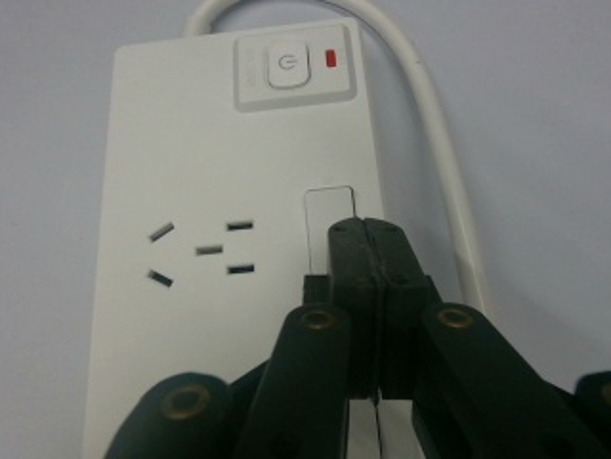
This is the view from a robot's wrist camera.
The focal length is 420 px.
1. For the log: distance between point <115, 131> and point <382, 253>? Give it in meters. Answer in a sentence.
It's about 0.099 m.
2. Give the depth of point <382, 253> relative to the camera. Give it in meters. Tell me briefly.
Somewhere near 0.083 m.
3. Give the depth of point <115, 131> relative to the camera. Give it in meters. Tell me briefly.
Looks like 0.135 m.
4. How far is point <300, 117> from where the picture was taken? Give it in meters. Answer in a sentence.
I'd estimate 0.128 m.
5. Give the depth of point <44, 56> relative to the camera. Give it in meters. Tell me briefly.
Roughly 0.183 m from the viewpoint.
6. From where this photo was taken, how far away is point <0, 440>? Give it in meters. Answer in a sentence.
It's roughly 0.136 m from the lens.
7. What's the camera's distance to point <340, 178>? Give it in meters. Tell me briefly.
Close to 0.121 m.
